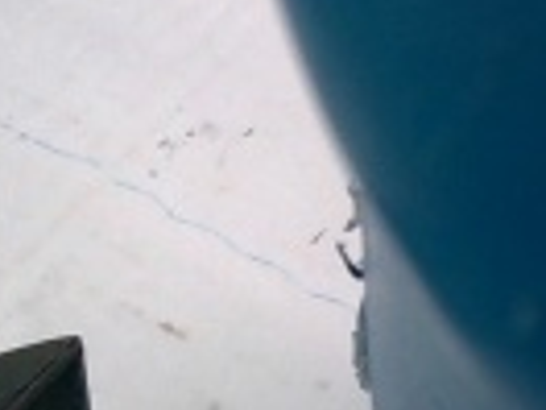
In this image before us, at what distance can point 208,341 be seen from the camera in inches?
7.71

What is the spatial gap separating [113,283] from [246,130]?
5.4 centimetres

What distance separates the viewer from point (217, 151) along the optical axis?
0.768ft

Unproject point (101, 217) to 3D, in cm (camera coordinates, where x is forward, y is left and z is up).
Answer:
(22.5, 4.0, -0.4)

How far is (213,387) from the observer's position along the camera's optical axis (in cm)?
18.8

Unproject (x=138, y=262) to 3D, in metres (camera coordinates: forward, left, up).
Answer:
(0.214, 0.030, -0.014)

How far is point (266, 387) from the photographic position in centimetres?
18.5

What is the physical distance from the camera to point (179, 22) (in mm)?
272

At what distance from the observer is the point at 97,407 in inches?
7.49

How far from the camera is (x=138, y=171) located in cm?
23.4

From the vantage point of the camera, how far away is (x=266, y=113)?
0.241 metres

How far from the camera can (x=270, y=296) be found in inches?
7.91

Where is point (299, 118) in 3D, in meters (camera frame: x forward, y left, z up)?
(0.238, -0.008, 0.022)
